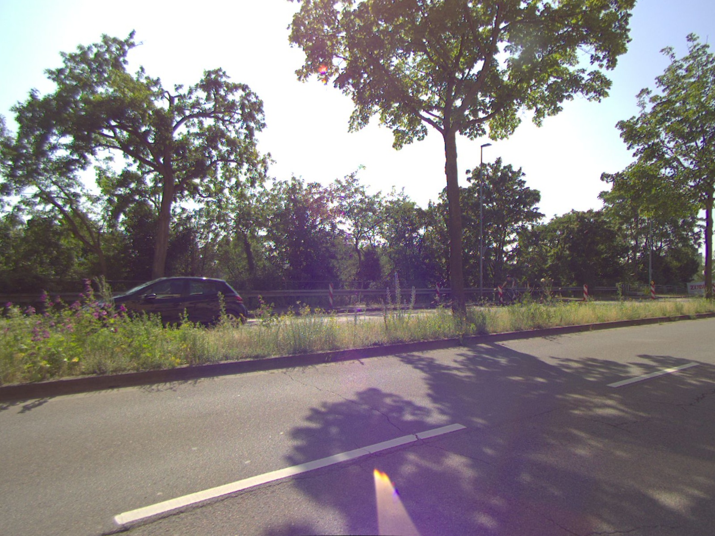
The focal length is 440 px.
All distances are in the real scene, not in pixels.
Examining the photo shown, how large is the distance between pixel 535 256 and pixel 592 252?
332 inches

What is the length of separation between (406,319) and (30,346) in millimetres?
7482

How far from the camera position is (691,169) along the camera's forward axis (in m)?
17.6

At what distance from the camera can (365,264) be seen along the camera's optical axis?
27630 mm

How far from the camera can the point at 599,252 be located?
4239 cm

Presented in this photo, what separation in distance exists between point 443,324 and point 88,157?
17.1 meters

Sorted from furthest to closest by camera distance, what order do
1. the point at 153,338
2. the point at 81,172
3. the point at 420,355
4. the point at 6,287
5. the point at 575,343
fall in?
the point at 81,172 → the point at 6,287 → the point at 575,343 → the point at 420,355 → the point at 153,338

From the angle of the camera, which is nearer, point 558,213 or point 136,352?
point 136,352

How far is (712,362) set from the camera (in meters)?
7.67

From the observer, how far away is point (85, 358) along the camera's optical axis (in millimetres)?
6546

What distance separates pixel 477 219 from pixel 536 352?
2496cm

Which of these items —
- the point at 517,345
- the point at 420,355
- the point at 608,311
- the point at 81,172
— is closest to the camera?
the point at 420,355

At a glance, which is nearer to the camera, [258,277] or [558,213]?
[258,277]

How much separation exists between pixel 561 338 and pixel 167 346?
8225mm

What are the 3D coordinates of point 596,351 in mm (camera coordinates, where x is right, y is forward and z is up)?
(4518, 8347, -1520)

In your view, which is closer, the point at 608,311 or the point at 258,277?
the point at 608,311

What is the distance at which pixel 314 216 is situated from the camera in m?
24.8

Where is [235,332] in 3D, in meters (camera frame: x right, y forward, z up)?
(-2.31, 8.27, -1.18)

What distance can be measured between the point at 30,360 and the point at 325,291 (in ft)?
57.7

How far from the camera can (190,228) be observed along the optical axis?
69.1ft

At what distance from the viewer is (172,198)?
22.2m

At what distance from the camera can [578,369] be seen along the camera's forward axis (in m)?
7.06

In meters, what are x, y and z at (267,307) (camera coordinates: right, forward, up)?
(-1.85, 9.03, -0.78)
